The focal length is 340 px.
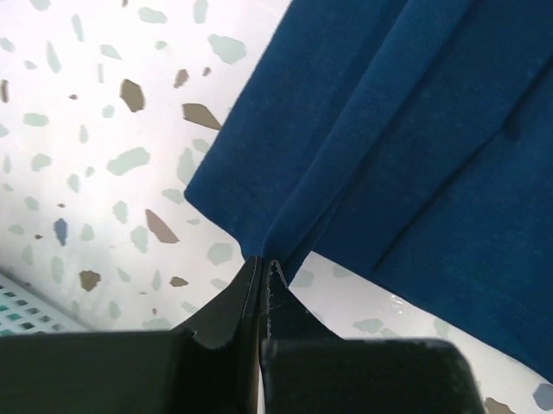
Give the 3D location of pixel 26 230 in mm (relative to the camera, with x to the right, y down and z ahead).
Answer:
(-183, 15, 238)

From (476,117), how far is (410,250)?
0.07 metres

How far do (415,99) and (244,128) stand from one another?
0.09 m

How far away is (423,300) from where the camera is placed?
176mm

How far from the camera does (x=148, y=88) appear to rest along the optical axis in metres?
0.19

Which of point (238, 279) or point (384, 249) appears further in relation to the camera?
point (384, 249)

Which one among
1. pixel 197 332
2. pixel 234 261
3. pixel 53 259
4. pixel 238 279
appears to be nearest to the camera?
pixel 197 332

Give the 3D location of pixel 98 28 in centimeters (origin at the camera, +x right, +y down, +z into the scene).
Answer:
(-10.5, -10.3, 19.0)

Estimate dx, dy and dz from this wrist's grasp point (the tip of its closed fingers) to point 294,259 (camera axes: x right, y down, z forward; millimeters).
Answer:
(14, 0, 21)

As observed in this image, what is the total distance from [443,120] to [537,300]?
0.328ft

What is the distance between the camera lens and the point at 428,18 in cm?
14.5

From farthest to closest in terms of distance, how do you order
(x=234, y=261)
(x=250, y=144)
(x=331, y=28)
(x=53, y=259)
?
(x=53, y=259) → (x=234, y=261) → (x=250, y=144) → (x=331, y=28)

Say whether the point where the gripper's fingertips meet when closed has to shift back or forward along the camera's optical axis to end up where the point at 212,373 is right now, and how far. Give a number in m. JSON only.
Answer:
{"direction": "back", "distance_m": 0.102}

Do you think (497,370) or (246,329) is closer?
(246,329)

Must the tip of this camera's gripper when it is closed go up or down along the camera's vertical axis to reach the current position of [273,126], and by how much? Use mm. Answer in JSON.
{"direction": "up", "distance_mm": 68}

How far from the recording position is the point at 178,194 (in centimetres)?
20.0

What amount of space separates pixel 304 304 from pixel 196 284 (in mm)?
69

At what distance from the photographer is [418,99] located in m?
0.16

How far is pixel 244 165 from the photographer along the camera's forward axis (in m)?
0.18

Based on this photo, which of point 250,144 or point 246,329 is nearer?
point 246,329

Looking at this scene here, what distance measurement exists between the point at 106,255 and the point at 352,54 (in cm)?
19.5

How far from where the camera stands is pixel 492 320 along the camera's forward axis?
17.0cm

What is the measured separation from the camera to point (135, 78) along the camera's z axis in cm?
19.1

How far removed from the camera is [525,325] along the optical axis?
16.7 cm

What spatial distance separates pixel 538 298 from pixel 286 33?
0.18 metres

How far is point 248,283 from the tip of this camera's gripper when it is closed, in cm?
3.9

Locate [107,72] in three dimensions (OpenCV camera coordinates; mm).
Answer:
(-102, -81, 195)
